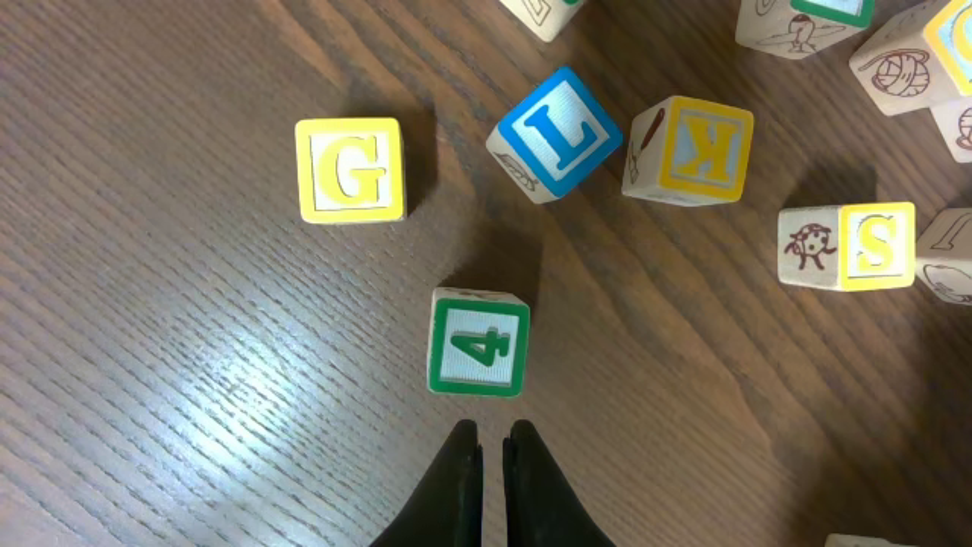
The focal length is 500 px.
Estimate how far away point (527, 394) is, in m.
0.189
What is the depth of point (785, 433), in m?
0.205
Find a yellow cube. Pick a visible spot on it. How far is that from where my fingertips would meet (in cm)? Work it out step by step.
Where the fingertips would meet: at (485, 448), depth ≈ 9.5 cm
Yellow cube: at (690, 134), depth ≈ 15.7 cm
Forward = object depth − fingertip depth = 15.7 − 9.5 = 6.2 cm
Right of the fingertips ≈ 6.5 cm
Down from the fingertips ≈ -7.8 cm
Total distance = √(forward² + right² + down²) = √(6.2² + 6.5² + (-7.8)²) = 11.9 cm
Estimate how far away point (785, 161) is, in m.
0.195
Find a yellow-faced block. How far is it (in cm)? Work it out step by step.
Position in the image: (350, 146)
Edge pixels: (299, 173), (403, 167)
Size in the image = √((403 − 299)² + (173 − 167)²) = 104 px
True size ≈ 3.0 cm
Distance = focal length × true size ÷ size in the image = 500 × 3.0 ÷ 104 = 14.4 cm
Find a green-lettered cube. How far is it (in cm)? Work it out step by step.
Position in the image: (480, 318)
Edge pixels: (430, 339), (526, 346)
Size in the image = √((526 − 430)² + (346 − 339)²) = 96 px
True size ≈ 3.0 cm
Distance = focal length × true size ÷ size in the image = 500 × 3.0 ÷ 96 = 15.6 cm
